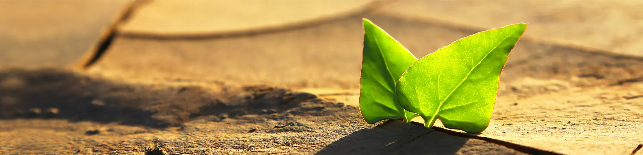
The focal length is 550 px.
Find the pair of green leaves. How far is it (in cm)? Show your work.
Position in the image: (434, 78)
Edge pixels: (361, 85), (501, 70)
Apparent span = √((501 - 361)² + (85 - 70)²) = 141 px
Physical span ≈ 4.4 cm
Distance from the camera = focal length · physical span / apparent span = 550 · 4.4 / 141 = 17.2 cm
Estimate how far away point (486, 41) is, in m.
0.16
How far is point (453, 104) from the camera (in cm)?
17.2
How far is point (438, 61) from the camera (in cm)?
16.5
